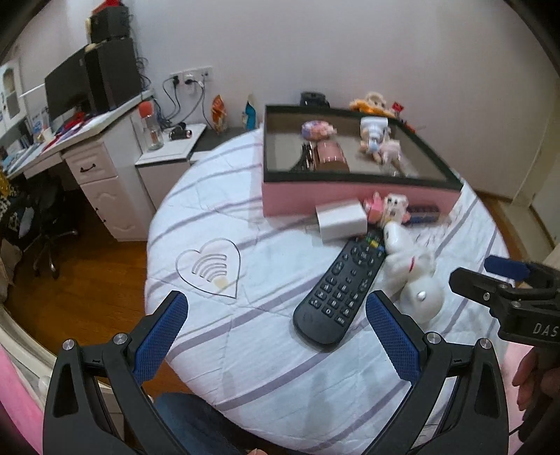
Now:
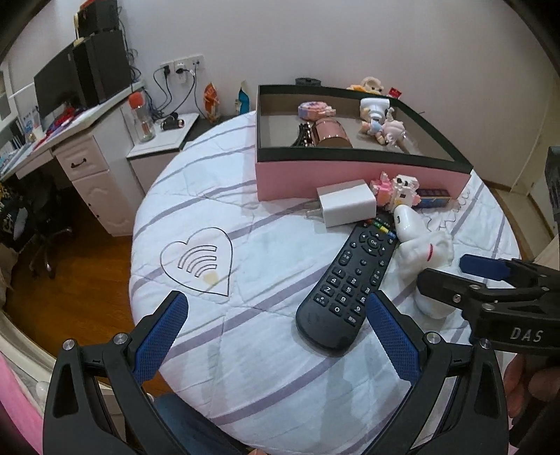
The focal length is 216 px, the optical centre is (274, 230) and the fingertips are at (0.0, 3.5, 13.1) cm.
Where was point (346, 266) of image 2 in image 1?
[338, 275]
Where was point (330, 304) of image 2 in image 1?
[323, 307]
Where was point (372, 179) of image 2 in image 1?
[366, 198]
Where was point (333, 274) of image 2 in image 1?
[326, 281]
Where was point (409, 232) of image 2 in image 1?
[396, 246]
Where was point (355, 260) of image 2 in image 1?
[346, 270]
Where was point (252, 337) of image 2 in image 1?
[255, 333]
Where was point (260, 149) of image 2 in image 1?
[266, 171]
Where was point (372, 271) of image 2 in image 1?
[361, 280]
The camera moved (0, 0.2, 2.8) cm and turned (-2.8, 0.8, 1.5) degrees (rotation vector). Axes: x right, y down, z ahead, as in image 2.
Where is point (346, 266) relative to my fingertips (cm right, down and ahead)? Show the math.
In image 1: (338, 275)
Lens distortion: small
Without the rotation = (338, 275) rotated by (2.8, -0.8, -1.5) degrees = (335, 262)
Parallax in x = 335 - 346 = -11 px
Pixels from centre = 335 - 274 = 61 px
Depth = (focal length * move right - pixels from centre * move ahead) / parallax = (216 * 0 - 61 * 2.8) / (-11) = (0 - 170.8) / (-11) = -170.8 / (-11) = 15.5 cm
Right of the camera ≈ 5.4 cm
Down from the camera ≈ 2.8 cm
From the fingertips = (right, down, depth) - fingertips = (5.4, 2.8, 15.5) - (0.0, 3.5, 13.1) = (5.4, -0.7, 2.4) cm
Is that point where the fingertips would close? no
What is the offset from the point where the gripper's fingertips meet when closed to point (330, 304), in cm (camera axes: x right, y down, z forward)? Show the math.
In image 1: (323, 307)
Lens distortion: small
Without the rotation = (323, 307) rotated by (2.8, -0.8, -1.5) degrees = (321, 294)
Parallax in y = 294 - 304 = -10 px
Pixels from centre = 294 - 230 = 64 px
Depth = (focal length * move down - pixels from centre * move ahead) / parallax = (216 * 0.2 - 64 * 2.8) / (-10) = (43.2 - 179.2) / (-10) = -136 / (-10) = 13.6 cm
Right of the camera ≈ 3.8 cm
Down from the camera ≈ 5.0 cm
From the fingertips = (right, down, depth) - fingertips = (3.8, 5.0, 13.6) - (0.0, 3.5, 13.1) = (3.8, 1.5, 0.5) cm
Is that point where the fingertips would close? maybe
